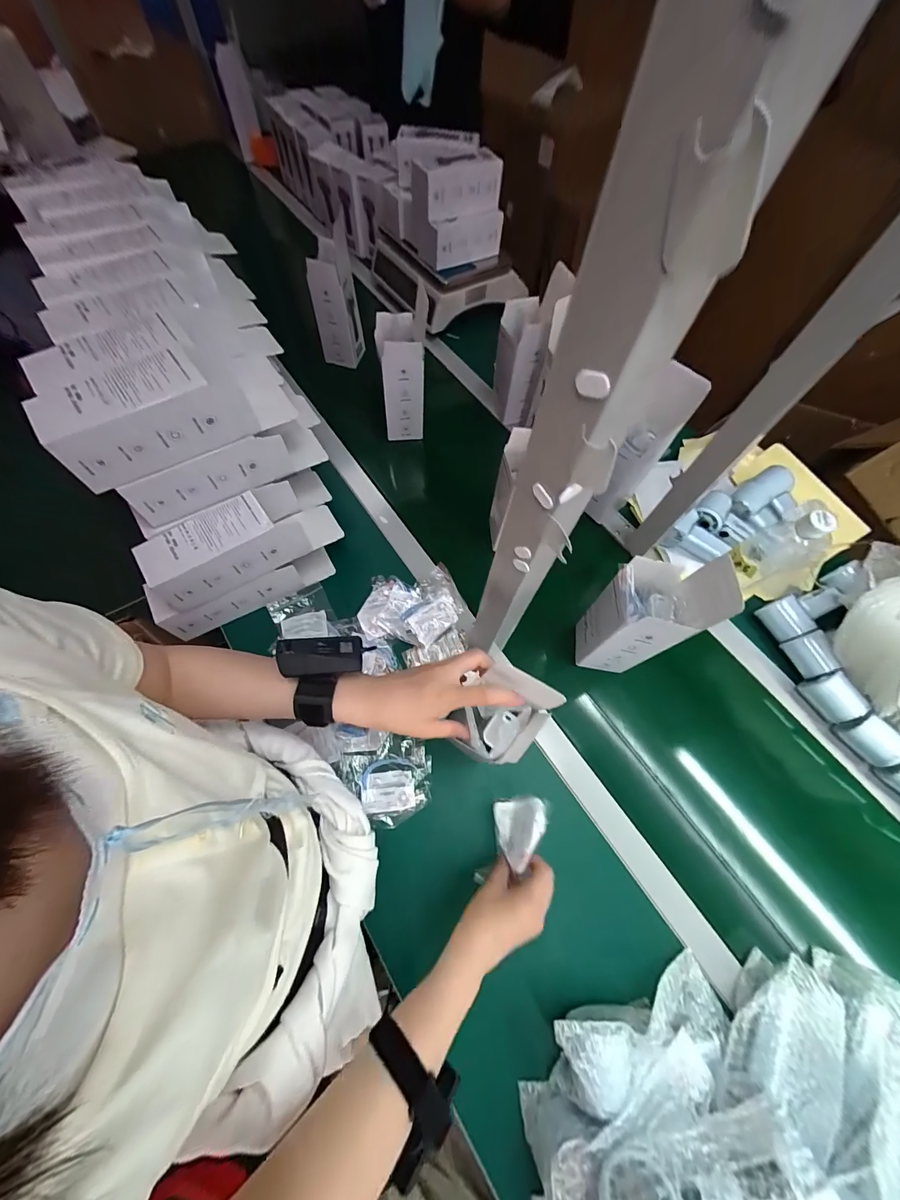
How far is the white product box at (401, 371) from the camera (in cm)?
68.6
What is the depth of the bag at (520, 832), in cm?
43.5
